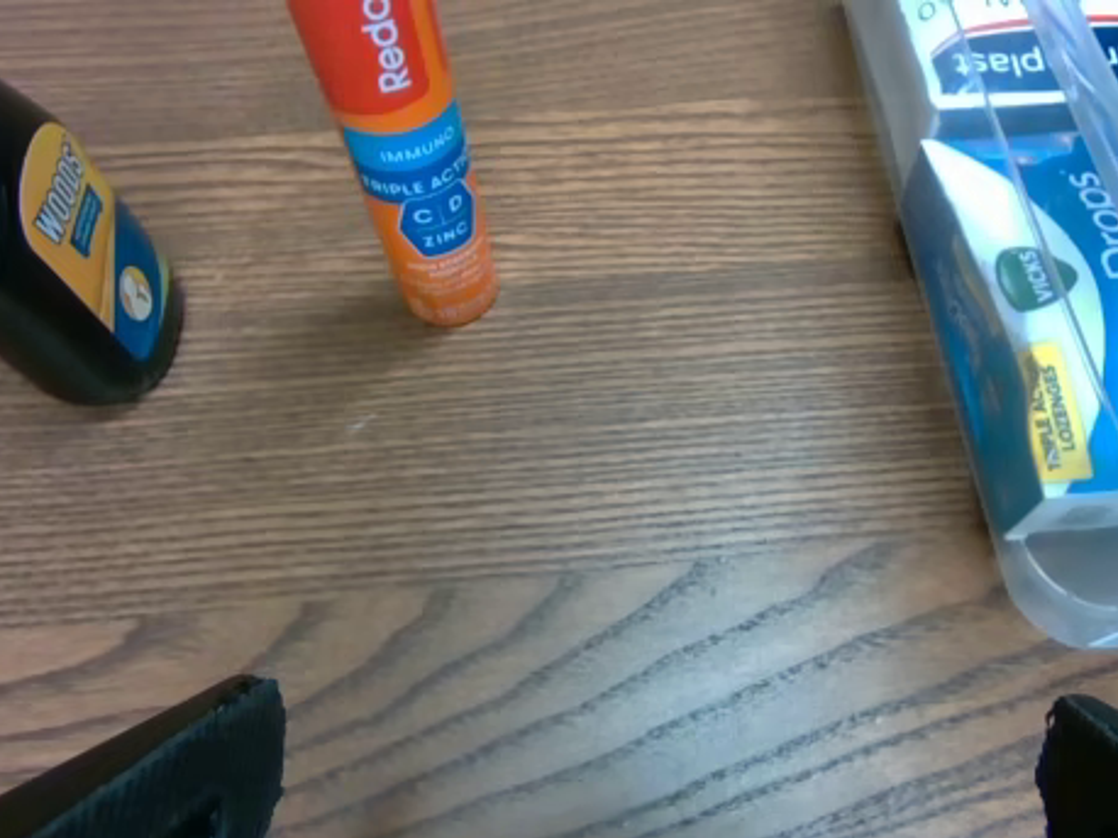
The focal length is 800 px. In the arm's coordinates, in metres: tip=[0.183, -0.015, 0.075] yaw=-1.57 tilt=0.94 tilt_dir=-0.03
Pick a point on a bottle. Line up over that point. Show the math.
Bottle: at (13, 243)
Spot straight below the gripper: (639, 784)
Gap right in the image ≈ -0.134 m
Gap up in the image ≈ 0.098 m
Image right, in the arm's axes = (cos(yaw), sin(yaw)) = (cos(-1.57), sin(-1.57)) = (0.001, -1.000)
Image up, in the arm's axes = (-sin(yaw), cos(yaw)) = (1.000, 0.001)
Move = gap right × image right + gap up × image up = -0.134 × (0.001, -1.000) + 0.098 × (1.000, 0.001) = (0.098, 0.134) m
Goal = tip + move = (0.183, -0.015) + (0.098, 0.134) = (0.281, 0.119) m
Length of the move = √(0.098² + 0.134²) = 0.166 m
Lined up before the move (within 0.02 m)? 0.166 ≥ 0.02, so no
